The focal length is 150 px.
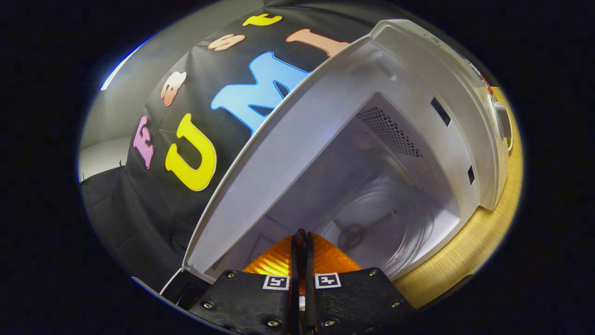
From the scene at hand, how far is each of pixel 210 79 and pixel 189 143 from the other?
1.119 ft

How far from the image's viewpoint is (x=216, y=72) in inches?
17.44

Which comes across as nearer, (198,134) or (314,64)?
(314,64)

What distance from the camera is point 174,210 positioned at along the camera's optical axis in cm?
54.3

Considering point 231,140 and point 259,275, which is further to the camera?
point 231,140

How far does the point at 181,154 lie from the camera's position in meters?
0.507

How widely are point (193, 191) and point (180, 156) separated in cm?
18.9

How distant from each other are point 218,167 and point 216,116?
22.7 cm

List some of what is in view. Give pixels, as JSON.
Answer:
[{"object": "light wooden table", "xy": [474, 237]}, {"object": "microwave", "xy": [465, 116]}, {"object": "round glass turntable", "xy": [394, 223]}, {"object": "orange ribbed dish", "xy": [279, 263]}]

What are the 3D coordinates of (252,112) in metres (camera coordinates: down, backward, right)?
(-0.238, -0.464, -0.168)

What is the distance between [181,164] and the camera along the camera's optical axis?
0.513 meters

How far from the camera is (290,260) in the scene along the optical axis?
89mm

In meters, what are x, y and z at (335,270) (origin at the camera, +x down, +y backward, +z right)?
(0.069, -0.076, 0.021)

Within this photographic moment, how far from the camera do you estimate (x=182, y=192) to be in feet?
1.740

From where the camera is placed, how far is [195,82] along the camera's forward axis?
0.455 m

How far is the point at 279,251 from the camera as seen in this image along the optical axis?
0.330 ft

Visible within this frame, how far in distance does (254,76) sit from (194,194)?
60.0 cm

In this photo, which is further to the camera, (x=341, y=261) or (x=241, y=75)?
(x=241, y=75)
